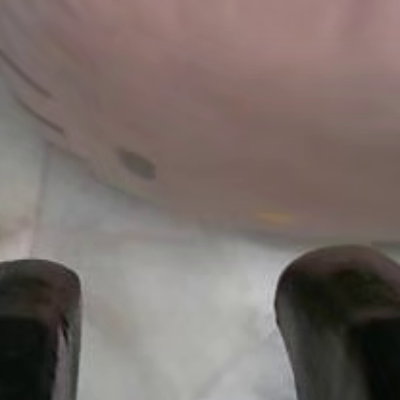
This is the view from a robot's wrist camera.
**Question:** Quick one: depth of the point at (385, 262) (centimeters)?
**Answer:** 9.8 centimetres

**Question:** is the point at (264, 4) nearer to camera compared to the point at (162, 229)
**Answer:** yes

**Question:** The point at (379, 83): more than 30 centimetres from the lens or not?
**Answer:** yes

